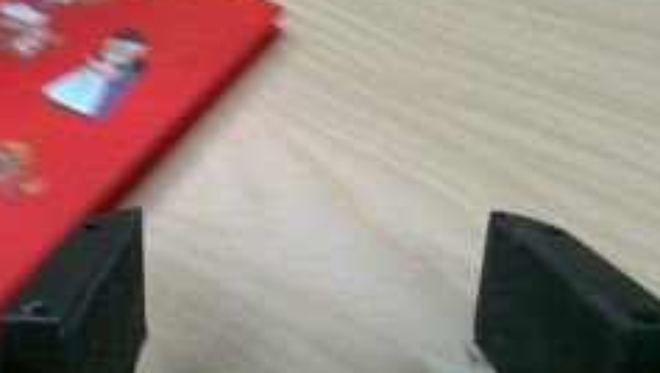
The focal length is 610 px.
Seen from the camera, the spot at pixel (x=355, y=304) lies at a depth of 12.4 cm.
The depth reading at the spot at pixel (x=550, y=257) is 8.1 cm.
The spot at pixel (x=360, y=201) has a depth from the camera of 14.0 cm.
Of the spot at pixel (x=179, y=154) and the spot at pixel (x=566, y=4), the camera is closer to the spot at pixel (x=179, y=154).
